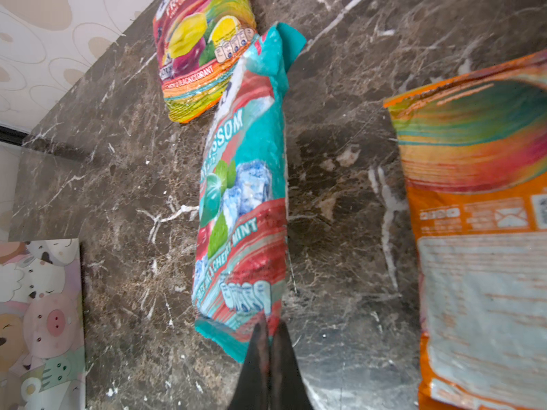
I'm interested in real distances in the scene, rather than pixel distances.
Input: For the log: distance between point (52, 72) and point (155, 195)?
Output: ~46.0 centimetres
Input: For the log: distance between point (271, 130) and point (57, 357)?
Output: ~36.2 centimetres
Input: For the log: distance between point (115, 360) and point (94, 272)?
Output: ~11.6 centimetres
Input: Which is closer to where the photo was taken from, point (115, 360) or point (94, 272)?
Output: point (115, 360)
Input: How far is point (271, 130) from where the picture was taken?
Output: ~10.6 centimetres
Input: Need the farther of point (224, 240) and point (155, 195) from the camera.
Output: point (155, 195)
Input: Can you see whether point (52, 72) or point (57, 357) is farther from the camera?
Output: point (52, 72)
